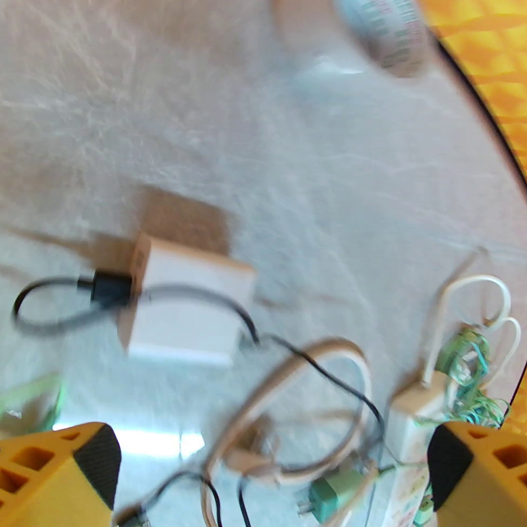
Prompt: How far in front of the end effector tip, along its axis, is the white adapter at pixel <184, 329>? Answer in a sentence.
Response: The white adapter at pixel <184, 329> lies ahead of the gripper tips, along the gripper axis, by 62 millimeters.

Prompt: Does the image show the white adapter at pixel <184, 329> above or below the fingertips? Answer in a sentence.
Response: The white adapter at pixel <184, 329> appears above the fingertips in the image.

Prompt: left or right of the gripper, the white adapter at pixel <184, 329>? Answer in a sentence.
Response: Measured against the claw, the white adapter at pixel <184, 329> lies left.

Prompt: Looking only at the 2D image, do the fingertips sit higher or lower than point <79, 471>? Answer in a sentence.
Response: The fingertips are higher in the 2D image.

